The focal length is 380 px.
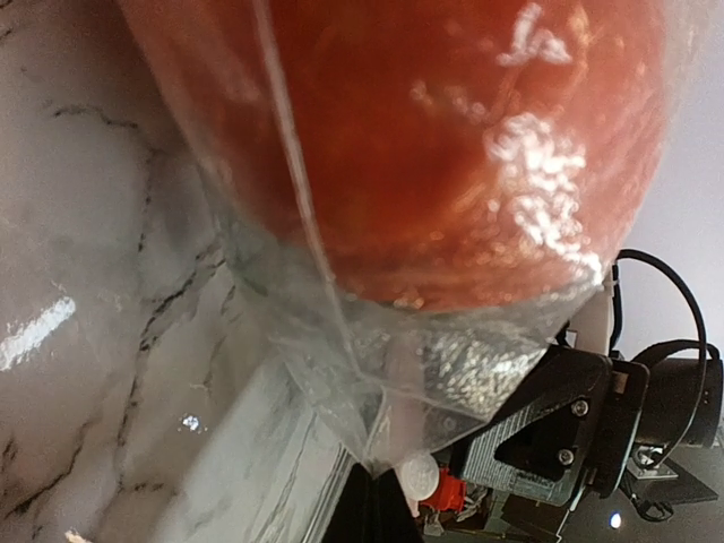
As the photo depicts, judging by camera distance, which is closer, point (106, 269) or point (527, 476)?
point (106, 269)

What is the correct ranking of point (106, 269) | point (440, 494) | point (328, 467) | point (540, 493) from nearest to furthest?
point (106, 269), point (540, 493), point (328, 467), point (440, 494)

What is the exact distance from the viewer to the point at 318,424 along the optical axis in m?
0.188

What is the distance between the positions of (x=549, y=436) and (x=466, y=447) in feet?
0.175

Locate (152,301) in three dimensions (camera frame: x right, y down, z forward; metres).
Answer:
(-0.040, 0.004, 0.063)

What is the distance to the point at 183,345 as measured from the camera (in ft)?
0.244

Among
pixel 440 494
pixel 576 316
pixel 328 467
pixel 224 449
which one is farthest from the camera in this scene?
pixel 440 494

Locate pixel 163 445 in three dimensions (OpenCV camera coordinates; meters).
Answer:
(-0.045, 0.036, 0.070)

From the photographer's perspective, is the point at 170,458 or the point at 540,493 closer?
the point at 170,458

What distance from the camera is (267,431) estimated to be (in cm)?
12.5

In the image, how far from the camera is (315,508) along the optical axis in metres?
0.212

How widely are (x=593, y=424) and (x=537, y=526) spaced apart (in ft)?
2.056

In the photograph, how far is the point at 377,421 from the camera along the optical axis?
3.41 inches

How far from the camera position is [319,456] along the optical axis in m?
0.201

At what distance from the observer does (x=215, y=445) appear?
9.2cm

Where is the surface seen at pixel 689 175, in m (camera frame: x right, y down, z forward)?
(0.440, -0.142, 0.383)

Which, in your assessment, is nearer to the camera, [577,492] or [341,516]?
[341,516]

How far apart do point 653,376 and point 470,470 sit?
15.0cm

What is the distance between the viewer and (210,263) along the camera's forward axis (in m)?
0.080

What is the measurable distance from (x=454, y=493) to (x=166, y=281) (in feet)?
2.461

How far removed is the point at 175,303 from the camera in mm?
70

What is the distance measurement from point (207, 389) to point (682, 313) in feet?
2.180

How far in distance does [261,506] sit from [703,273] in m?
0.640
